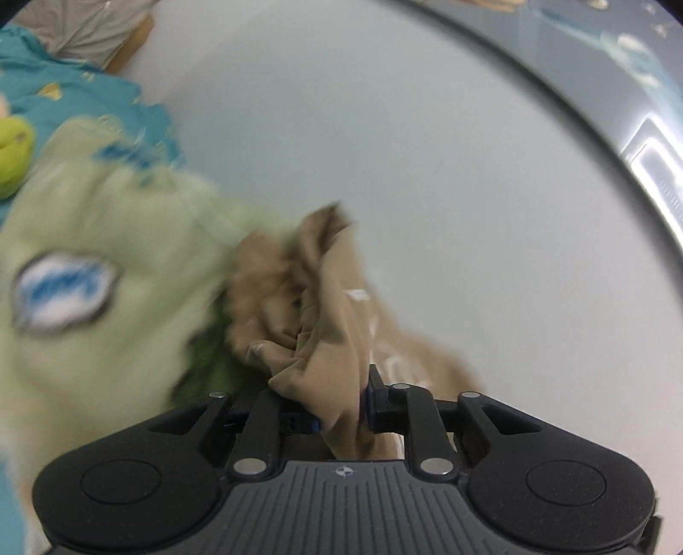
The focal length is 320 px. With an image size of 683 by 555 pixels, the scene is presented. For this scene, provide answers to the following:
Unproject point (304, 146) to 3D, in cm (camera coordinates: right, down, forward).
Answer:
(-8.6, -32.6, 62.7)

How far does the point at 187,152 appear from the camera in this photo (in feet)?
2.440

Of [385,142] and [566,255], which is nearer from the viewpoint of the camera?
[566,255]

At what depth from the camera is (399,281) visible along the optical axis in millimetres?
544

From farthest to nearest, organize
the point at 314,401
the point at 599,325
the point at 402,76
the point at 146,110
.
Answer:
the point at 146,110, the point at 402,76, the point at 599,325, the point at 314,401

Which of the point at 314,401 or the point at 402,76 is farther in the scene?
the point at 402,76

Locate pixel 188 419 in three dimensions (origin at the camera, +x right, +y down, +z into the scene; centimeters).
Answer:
(-4.5, 3.6, 8.0)

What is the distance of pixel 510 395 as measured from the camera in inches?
18.46

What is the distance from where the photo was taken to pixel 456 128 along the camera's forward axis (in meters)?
0.523

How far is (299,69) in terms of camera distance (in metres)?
0.646

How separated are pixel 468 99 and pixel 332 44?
0.389 m

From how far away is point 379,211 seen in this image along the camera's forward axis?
1.853 feet

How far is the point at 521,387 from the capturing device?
46.3 centimetres

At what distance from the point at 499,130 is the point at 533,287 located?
0.303 m

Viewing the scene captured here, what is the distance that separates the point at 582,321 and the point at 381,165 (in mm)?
467

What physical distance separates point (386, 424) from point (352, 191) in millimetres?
544

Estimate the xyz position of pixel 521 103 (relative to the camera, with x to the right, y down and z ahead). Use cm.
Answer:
(35.8, -39.1, 47.6)

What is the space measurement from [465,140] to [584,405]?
21.13 inches

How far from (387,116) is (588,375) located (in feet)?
2.054

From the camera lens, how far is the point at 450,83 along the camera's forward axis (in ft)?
1.730

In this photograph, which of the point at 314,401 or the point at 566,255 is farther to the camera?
the point at 566,255

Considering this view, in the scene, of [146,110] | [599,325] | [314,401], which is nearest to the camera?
[314,401]

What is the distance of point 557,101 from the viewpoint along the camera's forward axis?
0.449 metres
